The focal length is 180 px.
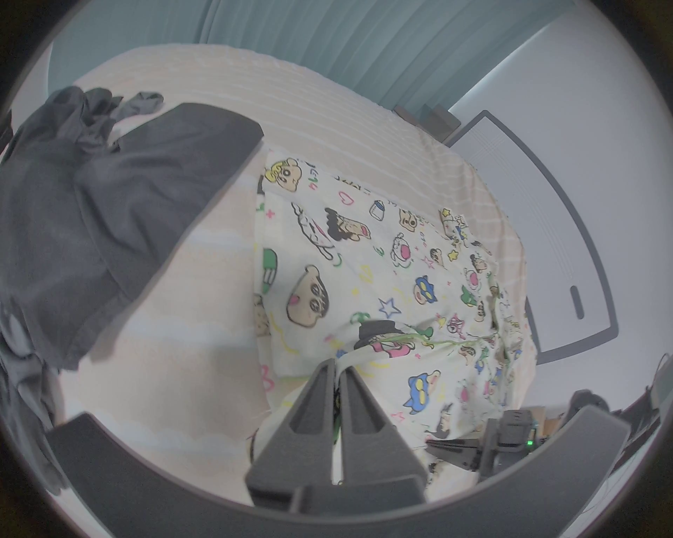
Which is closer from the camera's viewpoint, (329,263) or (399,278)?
(329,263)

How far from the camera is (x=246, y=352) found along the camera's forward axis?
4.54 inches

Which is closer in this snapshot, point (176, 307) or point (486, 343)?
point (176, 307)

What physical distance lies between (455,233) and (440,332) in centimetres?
25.2

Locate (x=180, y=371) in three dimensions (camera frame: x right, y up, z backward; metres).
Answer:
(-0.103, -0.068, -0.088)

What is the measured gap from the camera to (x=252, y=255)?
146mm

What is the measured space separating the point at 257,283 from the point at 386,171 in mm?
352

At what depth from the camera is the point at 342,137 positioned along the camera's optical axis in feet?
1.090

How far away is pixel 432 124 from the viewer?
107.0cm

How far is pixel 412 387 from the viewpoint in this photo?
0.456 feet

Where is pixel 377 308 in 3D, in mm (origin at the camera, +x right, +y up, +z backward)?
(43, -40, -181)

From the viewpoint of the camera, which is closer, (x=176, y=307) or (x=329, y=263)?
(x=176, y=307)

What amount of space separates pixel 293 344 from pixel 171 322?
0.090 meters

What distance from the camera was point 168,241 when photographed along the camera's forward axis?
10.5 cm

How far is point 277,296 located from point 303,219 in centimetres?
7.7

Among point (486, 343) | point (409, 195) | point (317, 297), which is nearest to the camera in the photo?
point (317, 297)

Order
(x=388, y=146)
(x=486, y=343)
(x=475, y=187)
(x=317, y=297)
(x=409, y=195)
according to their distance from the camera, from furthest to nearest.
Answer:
(x=475, y=187)
(x=388, y=146)
(x=409, y=195)
(x=486, y=343)
(x=317, y=297)

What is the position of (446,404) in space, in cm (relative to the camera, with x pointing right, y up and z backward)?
(13.4, -16.5, -16.7)

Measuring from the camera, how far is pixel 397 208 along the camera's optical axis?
0.278 meters

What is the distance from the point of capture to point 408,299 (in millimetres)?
209

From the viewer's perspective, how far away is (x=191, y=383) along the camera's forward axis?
0.088 metres

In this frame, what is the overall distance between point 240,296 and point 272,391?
7.4cm

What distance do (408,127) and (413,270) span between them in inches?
38.16
